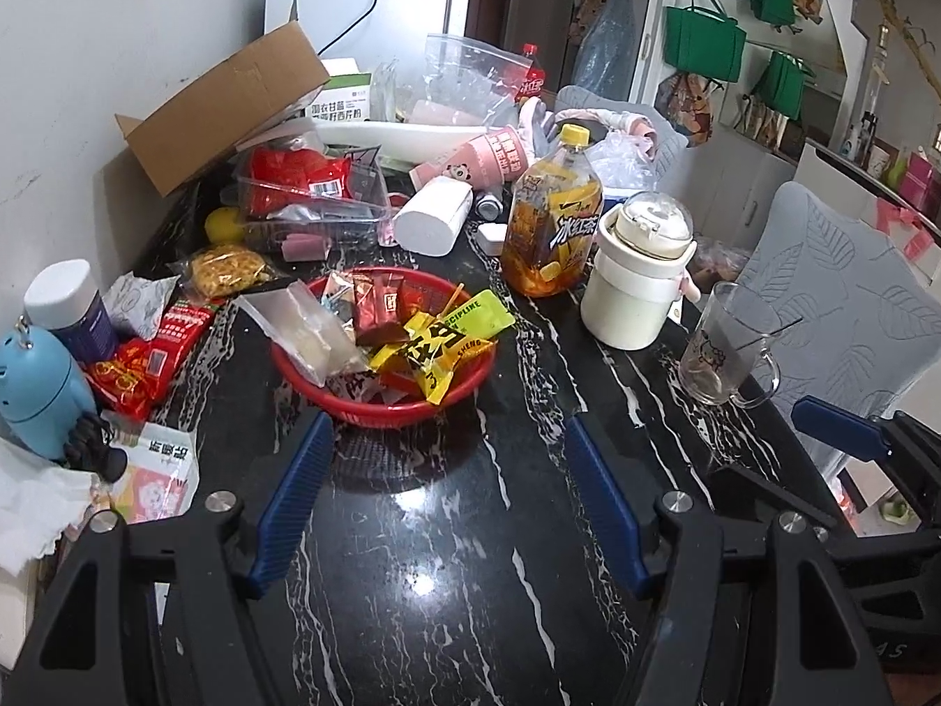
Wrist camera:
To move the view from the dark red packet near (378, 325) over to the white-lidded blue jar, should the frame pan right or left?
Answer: Left
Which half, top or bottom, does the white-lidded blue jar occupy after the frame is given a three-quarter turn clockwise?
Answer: Bottom
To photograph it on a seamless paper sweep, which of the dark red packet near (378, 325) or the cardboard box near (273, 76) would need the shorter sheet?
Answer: The dark red packet
